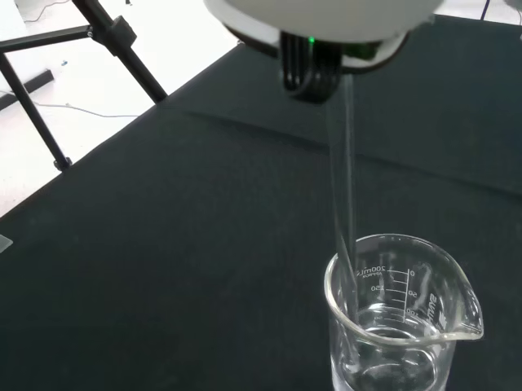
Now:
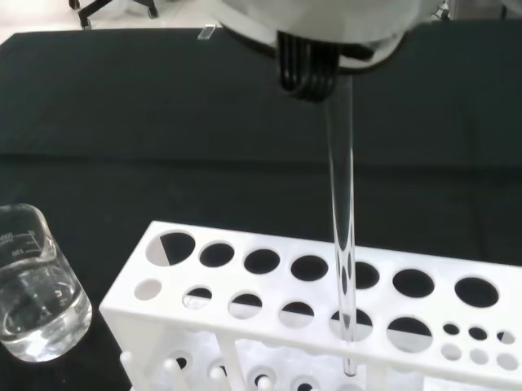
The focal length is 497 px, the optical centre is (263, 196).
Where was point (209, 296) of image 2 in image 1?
out of view
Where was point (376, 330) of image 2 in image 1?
out of view
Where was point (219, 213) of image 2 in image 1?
out of view
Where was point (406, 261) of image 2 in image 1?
out of view
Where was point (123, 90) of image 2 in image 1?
[434, 89]
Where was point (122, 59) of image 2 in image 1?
[427, 50]
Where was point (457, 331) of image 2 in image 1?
out of view
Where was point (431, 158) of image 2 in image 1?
out of view
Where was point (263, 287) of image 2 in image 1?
out of view
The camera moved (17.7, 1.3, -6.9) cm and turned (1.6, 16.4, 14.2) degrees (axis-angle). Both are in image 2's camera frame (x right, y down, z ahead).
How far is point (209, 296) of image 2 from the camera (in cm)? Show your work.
Same point in image 1: out of view, so can't triangulate
Depth by eye ≈ 29.3 cm
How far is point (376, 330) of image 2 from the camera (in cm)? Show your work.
Same point in image 1: out of view, so can't triangulate
Depth by eye ≈ 25.3 cm
